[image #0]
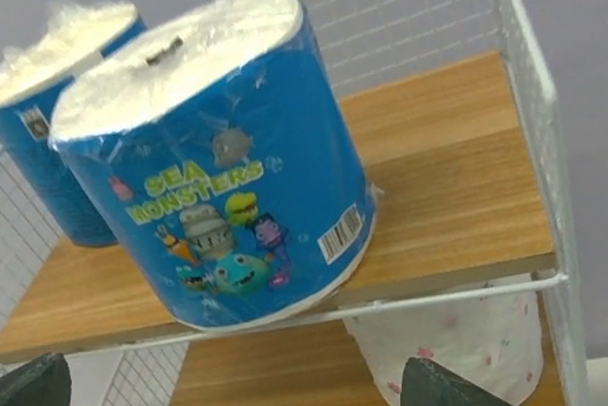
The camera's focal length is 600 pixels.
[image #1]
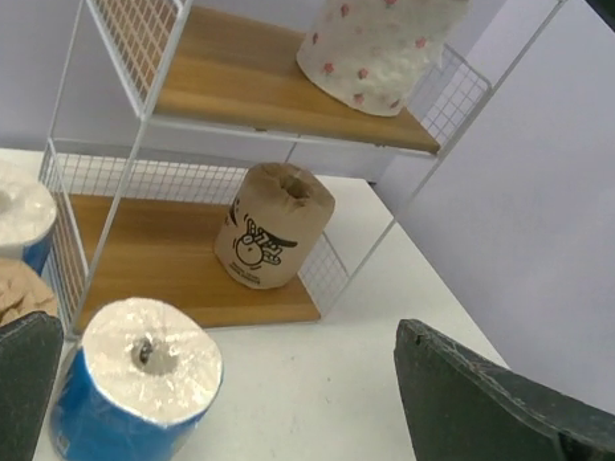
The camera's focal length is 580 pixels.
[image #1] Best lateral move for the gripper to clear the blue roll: right.
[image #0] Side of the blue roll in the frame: left.
